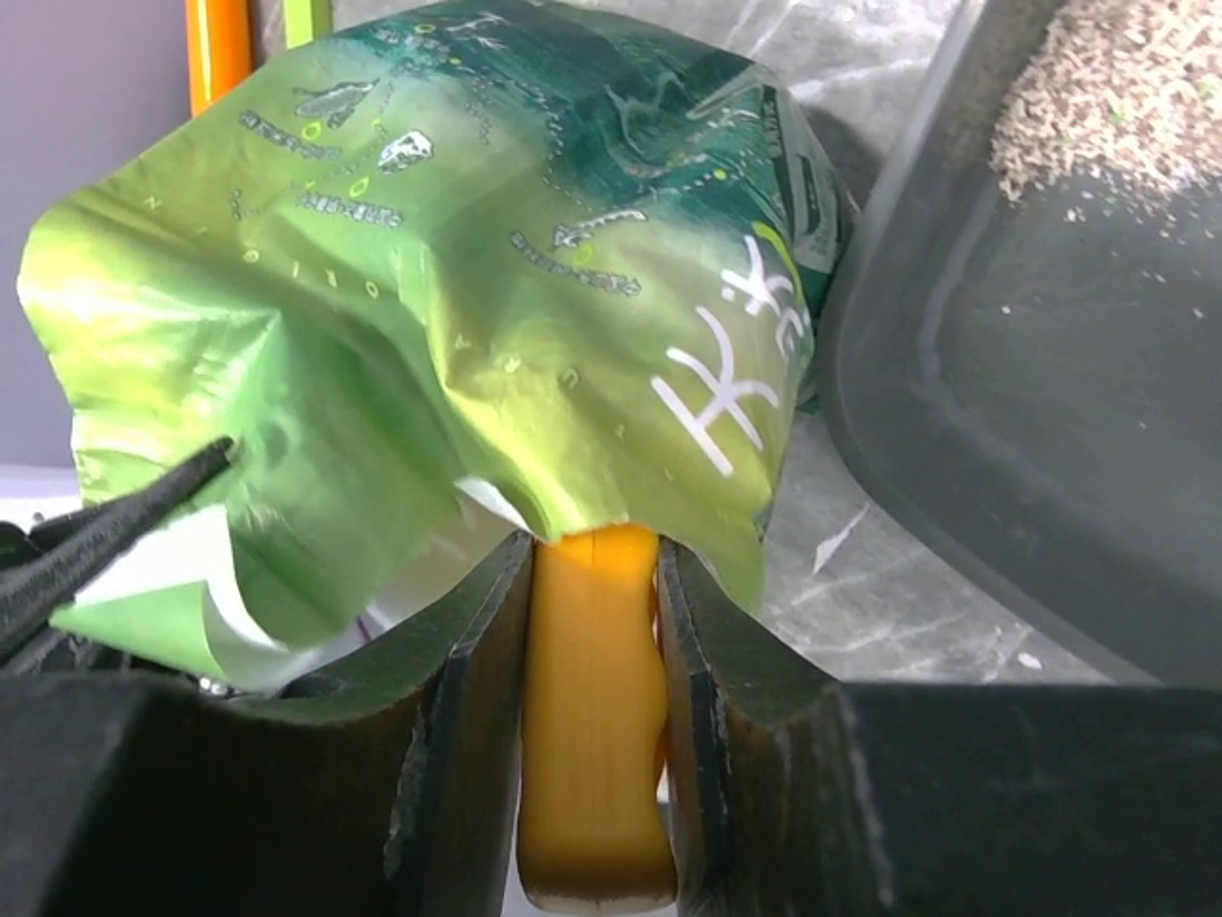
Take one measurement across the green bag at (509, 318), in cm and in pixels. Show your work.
Real size ~ 20.7 cm
Edges: (60, 383), (829, 273)
Apparent size = sqrt((829 - 60)**2 + (383 - 273)**2) = 777 px
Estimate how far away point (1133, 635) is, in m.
0.22
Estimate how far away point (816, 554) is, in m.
0.33
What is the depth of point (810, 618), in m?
0.34
